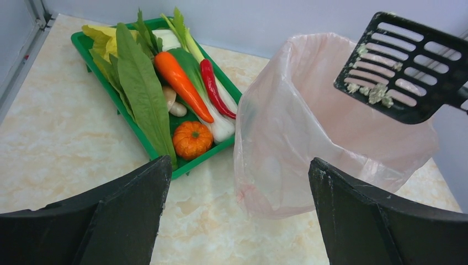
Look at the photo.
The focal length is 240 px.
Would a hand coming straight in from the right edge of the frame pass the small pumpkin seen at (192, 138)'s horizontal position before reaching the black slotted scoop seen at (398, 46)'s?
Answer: no
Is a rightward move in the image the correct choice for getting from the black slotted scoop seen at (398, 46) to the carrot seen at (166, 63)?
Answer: no
